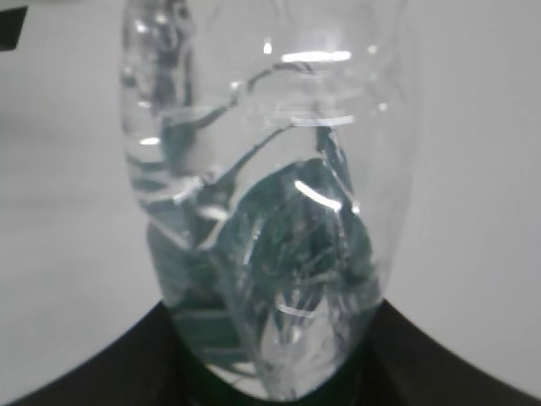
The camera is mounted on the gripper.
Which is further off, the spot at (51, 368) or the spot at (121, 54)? Farther: the spot at (121, 54)
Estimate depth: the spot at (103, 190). The spot at (103, 190) sits about 25.9 cm away.
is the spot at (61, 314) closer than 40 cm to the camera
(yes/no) yes
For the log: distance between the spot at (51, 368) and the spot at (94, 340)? Around 2.7 cm, point to point.
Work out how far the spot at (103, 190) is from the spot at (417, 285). 23.5 cm
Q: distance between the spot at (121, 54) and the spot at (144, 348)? Around 25.8 cm, point to point.
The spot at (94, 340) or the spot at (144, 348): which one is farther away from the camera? The spot at (94, 340) is more distant.
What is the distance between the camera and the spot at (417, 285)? Looks like 31.8 cm.
